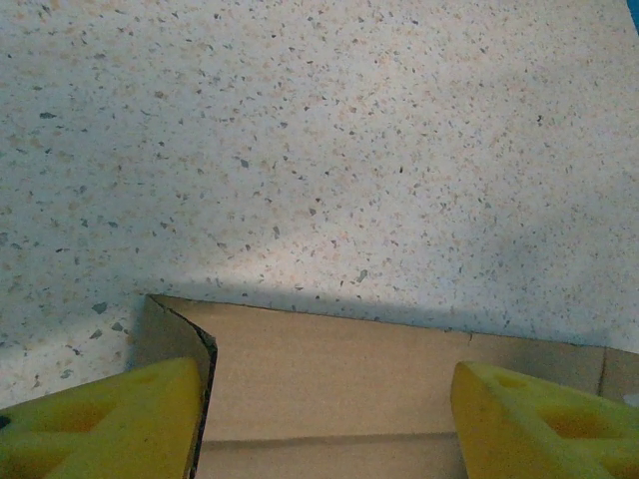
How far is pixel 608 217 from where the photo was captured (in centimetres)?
29.5

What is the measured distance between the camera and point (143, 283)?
14.0 cm

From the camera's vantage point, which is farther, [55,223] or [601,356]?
[601,356]

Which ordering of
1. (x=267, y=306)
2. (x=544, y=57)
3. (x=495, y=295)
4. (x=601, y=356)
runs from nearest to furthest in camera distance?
1. (x=267, y=306)
2. (x=495, y=295)
3. (x=601, y=356)
4. (x=544, y=57)

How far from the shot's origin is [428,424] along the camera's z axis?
7.36 inches

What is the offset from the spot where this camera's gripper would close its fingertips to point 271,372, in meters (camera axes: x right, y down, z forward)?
(-0.020, 0.019, 0.060)

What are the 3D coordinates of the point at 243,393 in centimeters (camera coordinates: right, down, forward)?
(-2.9, 5.9, 14.8)

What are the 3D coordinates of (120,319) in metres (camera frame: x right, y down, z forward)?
(-0.070, 0.028, 0.135)

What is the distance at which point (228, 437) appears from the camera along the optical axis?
0.145 m

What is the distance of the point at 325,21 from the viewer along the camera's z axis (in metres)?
0.198

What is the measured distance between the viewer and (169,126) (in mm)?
154

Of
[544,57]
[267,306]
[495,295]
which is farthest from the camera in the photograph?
[544,57]

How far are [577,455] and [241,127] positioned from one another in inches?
6.10

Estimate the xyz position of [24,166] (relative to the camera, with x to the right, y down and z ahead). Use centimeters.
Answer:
(-9.9, -2.5, 12.9)

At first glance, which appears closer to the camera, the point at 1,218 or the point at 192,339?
the point at 192,339

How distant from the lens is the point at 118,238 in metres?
0.139

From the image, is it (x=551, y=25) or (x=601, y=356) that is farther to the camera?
(x=551, y=25)

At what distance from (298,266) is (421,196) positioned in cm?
8.4

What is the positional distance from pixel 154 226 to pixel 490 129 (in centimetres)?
20.9

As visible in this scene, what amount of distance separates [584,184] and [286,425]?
0.900 ft

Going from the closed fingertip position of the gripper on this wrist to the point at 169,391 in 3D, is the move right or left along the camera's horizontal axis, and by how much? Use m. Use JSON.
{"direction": "left", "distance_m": 0.031}

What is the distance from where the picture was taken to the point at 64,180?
0.134 metres

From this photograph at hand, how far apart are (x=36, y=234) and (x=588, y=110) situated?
1.218ft

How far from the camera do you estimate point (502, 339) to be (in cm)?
21.2

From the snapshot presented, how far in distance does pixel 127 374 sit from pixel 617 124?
0.401 metres

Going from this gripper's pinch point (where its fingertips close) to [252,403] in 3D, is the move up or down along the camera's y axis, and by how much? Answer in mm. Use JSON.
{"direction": "down", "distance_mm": 29}

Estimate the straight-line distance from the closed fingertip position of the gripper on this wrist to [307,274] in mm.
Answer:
80
